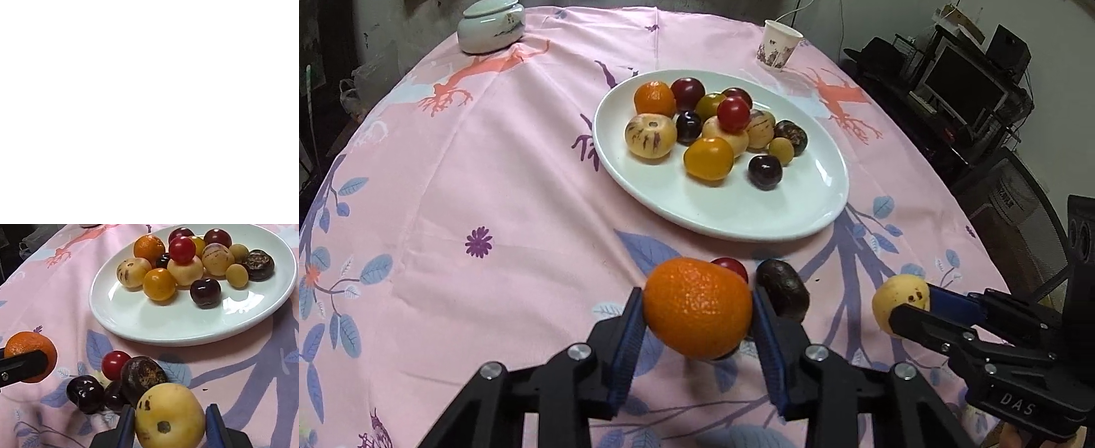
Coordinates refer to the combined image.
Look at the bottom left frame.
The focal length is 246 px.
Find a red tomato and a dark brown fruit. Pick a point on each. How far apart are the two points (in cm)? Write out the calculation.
Red tomato: pixel (115, 364), depth ~ 21.9 cm
Dark brown fruit: pixel (143, 376), depth ~ 19.1 cm
Difference across the image ~ 3.0 cm
Depth difference = 21.9 - 19.1 = 2.8 cm
Total distance = sqrt(difference across the image**2 + depth difference**2) = sqrt(3.0**2 + 2.8**2) = 4.1 cm
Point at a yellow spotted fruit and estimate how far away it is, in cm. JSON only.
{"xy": [169, 426], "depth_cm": 10.4}
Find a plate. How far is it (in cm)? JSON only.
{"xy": [175, 324], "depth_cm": 25.8}
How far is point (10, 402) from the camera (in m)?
0.253
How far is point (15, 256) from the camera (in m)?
1.404
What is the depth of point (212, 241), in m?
0.299
